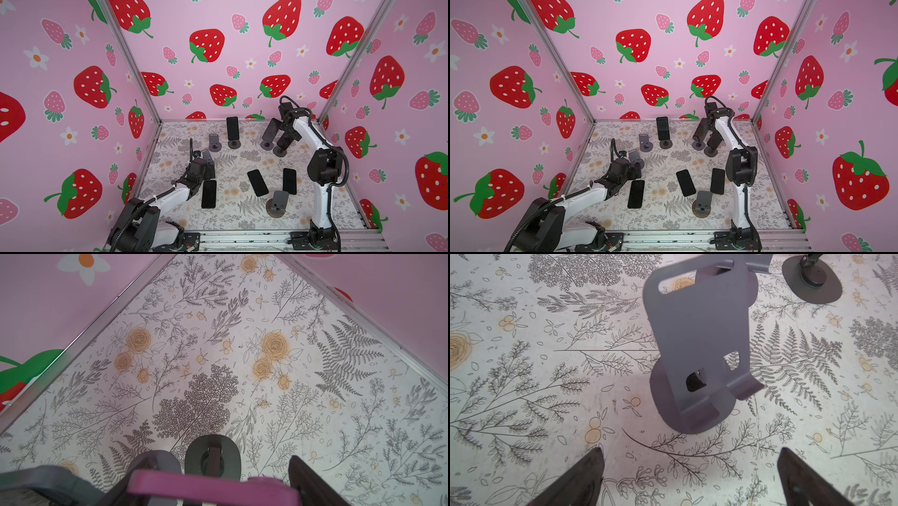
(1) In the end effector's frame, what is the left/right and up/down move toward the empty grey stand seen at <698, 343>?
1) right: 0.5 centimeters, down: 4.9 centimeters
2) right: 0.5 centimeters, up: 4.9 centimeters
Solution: 2
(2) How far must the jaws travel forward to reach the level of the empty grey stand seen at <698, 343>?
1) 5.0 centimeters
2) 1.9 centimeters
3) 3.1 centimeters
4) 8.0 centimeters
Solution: 3
